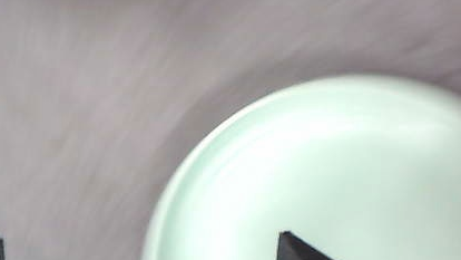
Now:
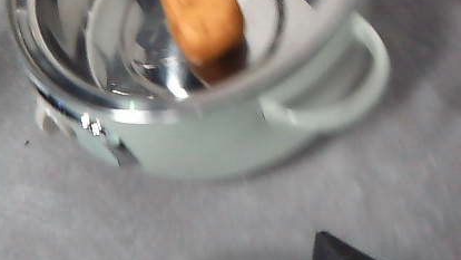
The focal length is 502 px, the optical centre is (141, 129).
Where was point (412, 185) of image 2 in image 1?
out of view
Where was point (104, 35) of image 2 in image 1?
out of view
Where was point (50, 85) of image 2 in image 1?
out of view
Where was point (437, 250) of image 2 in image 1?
out of view
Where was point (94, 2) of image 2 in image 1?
out of view
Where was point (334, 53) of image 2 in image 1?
out of view
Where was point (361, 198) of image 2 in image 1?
out of view
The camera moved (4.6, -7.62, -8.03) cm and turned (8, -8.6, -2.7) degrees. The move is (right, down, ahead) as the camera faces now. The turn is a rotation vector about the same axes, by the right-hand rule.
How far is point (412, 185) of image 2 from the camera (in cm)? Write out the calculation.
In image 1: out of view, so can't triangulate
Depth ~ 35.2 cm
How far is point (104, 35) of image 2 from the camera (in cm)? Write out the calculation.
In image 1: out of view, so can't triangulate
Depth ~ 40.0 cm
